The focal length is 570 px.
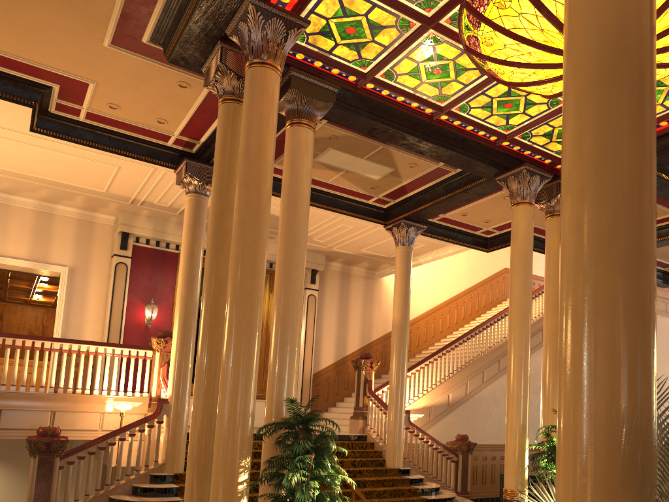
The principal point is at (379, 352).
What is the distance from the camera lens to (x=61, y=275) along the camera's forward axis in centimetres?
1261

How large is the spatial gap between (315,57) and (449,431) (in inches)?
362

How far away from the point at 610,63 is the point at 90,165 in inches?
420

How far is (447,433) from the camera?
1371 centimetres

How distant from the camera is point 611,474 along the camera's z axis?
196 cm

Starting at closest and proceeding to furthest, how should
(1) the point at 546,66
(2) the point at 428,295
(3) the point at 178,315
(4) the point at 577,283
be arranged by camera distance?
(4) the point at 577,283 → (1) the point at 546,66 → (3) the point at 178,315 → (2) the point at 428,295

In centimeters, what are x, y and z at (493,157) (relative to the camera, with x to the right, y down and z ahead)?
(175, -305, 890)

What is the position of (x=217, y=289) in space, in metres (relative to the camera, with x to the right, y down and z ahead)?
(-1.74, -0.67, 6.07)

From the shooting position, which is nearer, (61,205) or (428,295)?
(61,205)

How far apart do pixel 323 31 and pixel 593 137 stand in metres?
5.26

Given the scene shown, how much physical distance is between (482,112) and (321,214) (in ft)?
17.8

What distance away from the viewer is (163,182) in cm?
1115

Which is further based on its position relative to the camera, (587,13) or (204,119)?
(204,119)

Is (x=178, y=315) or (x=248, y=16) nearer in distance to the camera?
(x=248, y=16)

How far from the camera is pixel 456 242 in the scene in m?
13.0

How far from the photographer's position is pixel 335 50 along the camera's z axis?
6.67m

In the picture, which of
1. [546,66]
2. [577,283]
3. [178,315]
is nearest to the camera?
[577,283]

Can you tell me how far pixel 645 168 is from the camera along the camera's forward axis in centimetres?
210

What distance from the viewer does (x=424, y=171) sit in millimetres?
9899

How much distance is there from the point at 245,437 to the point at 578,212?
394 centimetres

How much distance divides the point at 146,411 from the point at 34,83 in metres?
5.16

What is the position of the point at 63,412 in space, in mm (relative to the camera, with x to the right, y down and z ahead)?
(-5082, 966, 9173)

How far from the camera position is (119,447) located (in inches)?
333
